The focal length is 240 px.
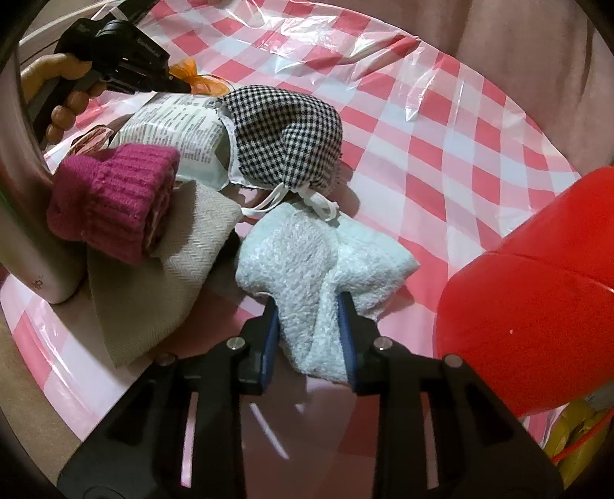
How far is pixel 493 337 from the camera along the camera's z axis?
0.09 meters

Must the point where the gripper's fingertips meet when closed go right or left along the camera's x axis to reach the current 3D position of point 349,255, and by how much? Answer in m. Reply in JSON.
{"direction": "right", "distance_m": 0.022}

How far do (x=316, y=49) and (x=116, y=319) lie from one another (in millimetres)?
466

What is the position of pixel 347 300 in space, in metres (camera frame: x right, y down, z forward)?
(0.018, 0.030, 0.113)

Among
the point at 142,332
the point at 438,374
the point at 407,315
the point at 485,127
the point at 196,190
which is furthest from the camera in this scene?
the point at 485,127

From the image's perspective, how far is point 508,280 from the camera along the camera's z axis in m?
0.09

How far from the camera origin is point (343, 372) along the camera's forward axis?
10.1 cm

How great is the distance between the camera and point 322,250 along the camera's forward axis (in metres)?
0.13

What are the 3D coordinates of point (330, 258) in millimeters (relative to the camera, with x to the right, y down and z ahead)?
(12, 10, 133)

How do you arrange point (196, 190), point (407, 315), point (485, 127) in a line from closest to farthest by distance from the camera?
point (196, 190), point (407, 315), point (485, 127)

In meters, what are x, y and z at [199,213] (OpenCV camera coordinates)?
(-0.055, -0.013, 0.108)

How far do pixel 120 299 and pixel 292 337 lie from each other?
9.5 centimetres

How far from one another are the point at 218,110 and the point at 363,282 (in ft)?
0.47

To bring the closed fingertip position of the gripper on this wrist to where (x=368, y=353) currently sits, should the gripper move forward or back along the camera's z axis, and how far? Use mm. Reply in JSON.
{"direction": "back", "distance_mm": 55}

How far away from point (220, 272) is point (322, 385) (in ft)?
0.28

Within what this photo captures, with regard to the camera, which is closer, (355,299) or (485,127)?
(355,299)

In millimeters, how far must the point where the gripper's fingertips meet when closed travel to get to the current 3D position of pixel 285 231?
44

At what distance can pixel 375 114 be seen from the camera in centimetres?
33.0

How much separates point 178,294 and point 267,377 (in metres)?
0.06

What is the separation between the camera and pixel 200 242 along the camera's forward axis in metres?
0.10

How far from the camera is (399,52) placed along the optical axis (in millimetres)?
307

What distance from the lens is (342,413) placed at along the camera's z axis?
102 millimetres

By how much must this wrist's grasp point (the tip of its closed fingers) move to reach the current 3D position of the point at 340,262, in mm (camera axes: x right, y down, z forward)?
(16, -23, 4)

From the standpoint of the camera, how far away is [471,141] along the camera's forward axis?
0.31 m

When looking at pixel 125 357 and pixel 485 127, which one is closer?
pixel 125 357

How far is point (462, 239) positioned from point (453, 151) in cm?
18.6

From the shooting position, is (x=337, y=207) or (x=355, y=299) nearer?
(x=355, y=299)
